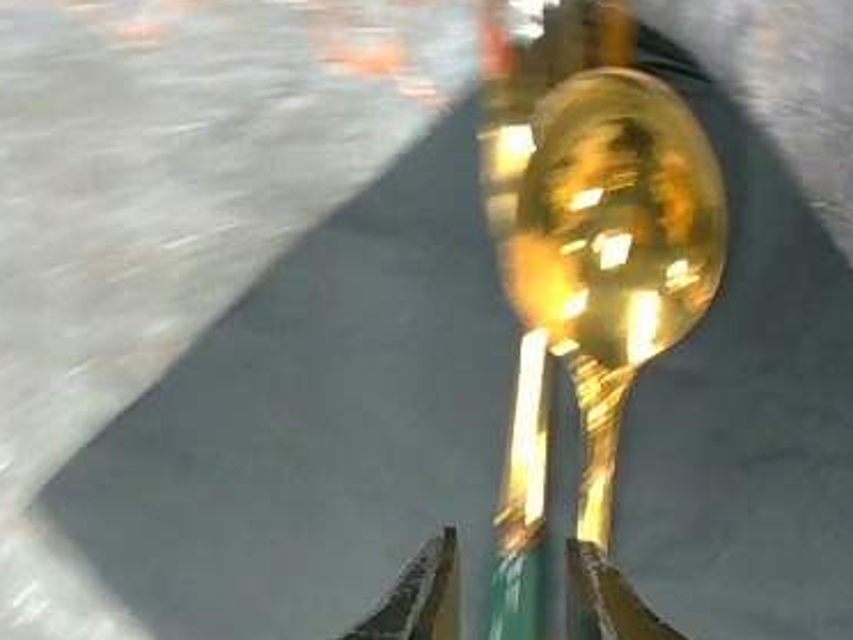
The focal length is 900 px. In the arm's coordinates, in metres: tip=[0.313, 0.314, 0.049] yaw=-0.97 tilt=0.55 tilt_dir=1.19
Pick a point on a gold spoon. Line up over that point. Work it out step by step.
Gold spoon: pixel (615, 251)
Spot straight below the gripper: (562, 479)
Error right in the picture ≈ 0.014 m
Error up in the picture ≈ 0.050 m
Picture right, in the arm's axes = (cos(yaw), sin(yaw)) = (cos(-0.97), sin(-0.97)) = (0.565, -0.825)
Picture up, in the arm's axes = (-sin(yaw), cos(yaw)) = (0.825, 0.565)
Move = error right × picture right + error up × picture up = 0.014 × (0.565, -0.825) + 0.050 × (0.825, 0.565) = (0.049, 0.017) m
Target = tip + move = (0.313, 0.314) + (0.049, 0.017) = (0.362, 0.331) m
Length of the move = √(0.049² + 0.017²) = 0.052 m
Already lined up (within 0.02 m)? 0.052 ≥ 0.02, so no
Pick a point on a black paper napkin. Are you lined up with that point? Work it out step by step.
Black paper napkin: pixel (810, 519)
Spot straight below the gripper: (562, 479)
Error right in the picture ≈ 0.047 m
Error up in the picture ≈ -0.002 m
Picture right, in the arm's axes = (cos(yaw), sin(yaw)) = (cos(-0.97), sin(-0.97)) = (0.565, -0.825)
Picture up, in the arm's axes = (-sin(yaw), cos(yaw)) = (0.825, 0.565)
Move = error right × picture right + error up × picture up = 0.047 × (0.565, -0.825) + (-0.002) × (0.825, 0.565) = (0.025, -0.040) m
Target = tip + move = (0.313, 0.314) + (0.025, -0.040) = (0.338, 0.274) m
Length of the move = √(0.025² + (-0.040)²) = 0.047 m
Lined up (within 0.02 m)? 0.047 ≥ 0.02, so no
